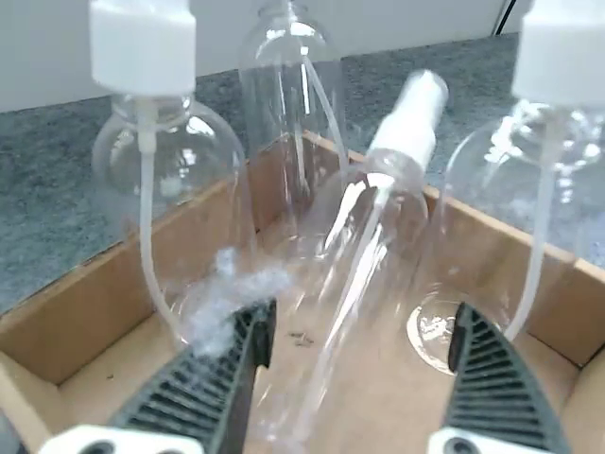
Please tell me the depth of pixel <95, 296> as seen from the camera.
In this image, the depth of pixel <95, 296> is roughly 0.155 m.

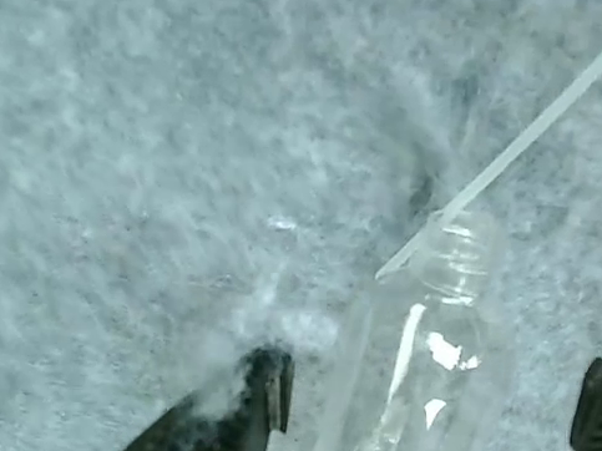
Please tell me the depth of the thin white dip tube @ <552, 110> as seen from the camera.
In this image, the depth of the thin white dip tube @ <552, 110> is roughly 0.128 m.

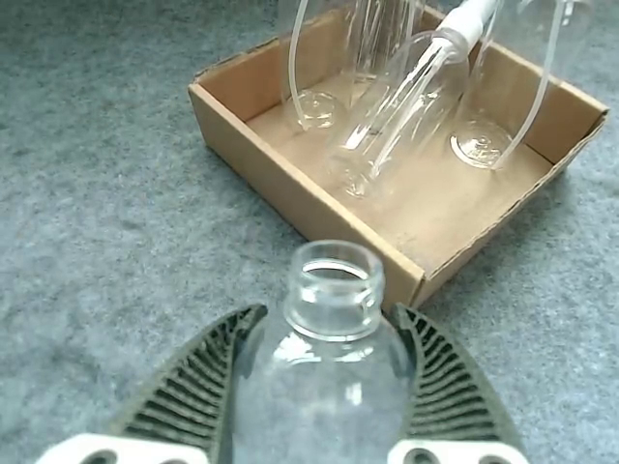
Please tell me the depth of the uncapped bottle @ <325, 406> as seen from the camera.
In this image, the depth of the uncapped bottle @ <325, 406> is roughly 0.097 m.

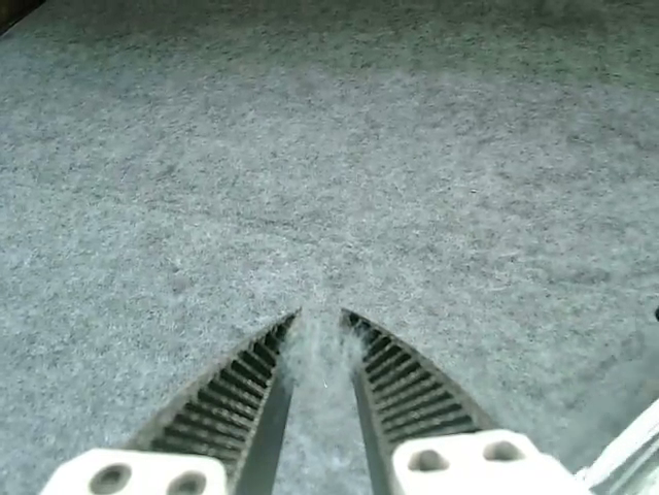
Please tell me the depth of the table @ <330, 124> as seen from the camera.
In this image, the depth of the table @ <330, 124> is roughly 0.284 m.

